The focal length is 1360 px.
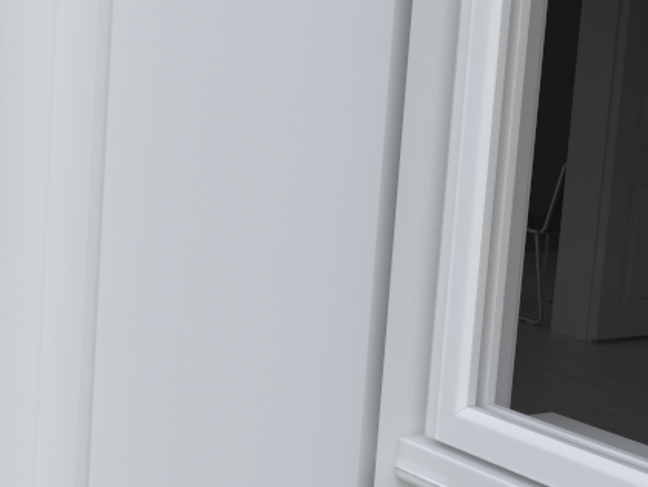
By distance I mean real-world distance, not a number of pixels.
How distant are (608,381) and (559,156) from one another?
4.98 metres

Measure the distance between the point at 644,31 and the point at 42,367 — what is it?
427cm

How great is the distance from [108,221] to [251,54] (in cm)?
50

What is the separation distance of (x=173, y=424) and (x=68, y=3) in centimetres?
75

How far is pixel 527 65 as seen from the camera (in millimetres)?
1474

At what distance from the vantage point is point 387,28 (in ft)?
5.51

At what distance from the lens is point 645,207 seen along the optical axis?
627cm

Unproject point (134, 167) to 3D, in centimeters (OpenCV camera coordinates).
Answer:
(-31, -12, 220)

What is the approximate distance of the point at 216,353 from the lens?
2016 millimetres

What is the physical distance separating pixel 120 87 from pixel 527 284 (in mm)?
5775

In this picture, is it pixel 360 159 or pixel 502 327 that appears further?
pixel 360 159

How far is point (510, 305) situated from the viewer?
151cm

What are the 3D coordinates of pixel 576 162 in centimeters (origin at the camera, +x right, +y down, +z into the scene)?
(114, -37, 629)

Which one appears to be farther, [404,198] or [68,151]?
[68,151]

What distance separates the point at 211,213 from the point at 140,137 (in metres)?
0.25

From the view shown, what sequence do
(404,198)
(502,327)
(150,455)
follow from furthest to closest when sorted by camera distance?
(150,455)
(502,327)
(404,198)

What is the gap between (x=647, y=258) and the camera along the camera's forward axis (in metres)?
6.33

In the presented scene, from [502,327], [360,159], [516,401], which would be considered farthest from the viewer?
[516,401]

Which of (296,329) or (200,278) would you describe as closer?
(296,329)

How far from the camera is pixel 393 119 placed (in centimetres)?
141

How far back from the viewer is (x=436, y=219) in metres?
1.43

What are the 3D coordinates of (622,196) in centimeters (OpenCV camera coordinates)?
(132, -21, 617)

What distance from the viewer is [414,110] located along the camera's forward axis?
139 cm
